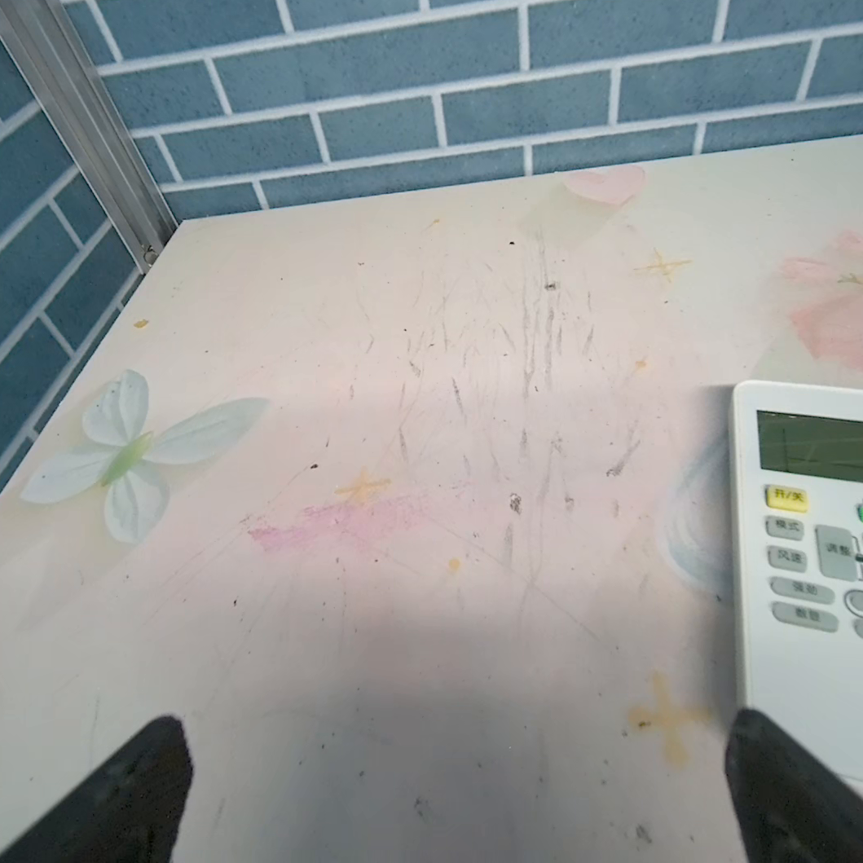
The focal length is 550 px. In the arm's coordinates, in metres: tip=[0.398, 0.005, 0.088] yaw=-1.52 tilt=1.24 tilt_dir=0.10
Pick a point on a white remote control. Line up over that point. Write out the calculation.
White remote control: pixel (855, 674)
Going straight down, the gripper lands at: (483, 833)
Offset right in the image ≈ 0.106 m
Offset up in the image ≈ 0.028 m
Image right, in the arm's axes = (cos(yaw), sin(yaw)) = (cos(-1.52), sin(-1.52)) = (0.051, -0.999)
Image up, in the arm's axes = (-sin(yaw), cos(yaw)) = (0.999, 0.051)
Move = offset right × image right + offset up × image up = 0.106 × (0.051, -0.999) + 0.028 × (0.999, 0.051) = (0.033, -0.104) m
Goal = tip + move = (0.398, 0.005) + (0.033, -0.104) = (0.431, -0.099) m
Distance to move = √(0.033² + (-0.104)²) = 0.109 m
Lined up to begin with (within 0.02 m)? 0.109 ≥ 0.02, so no
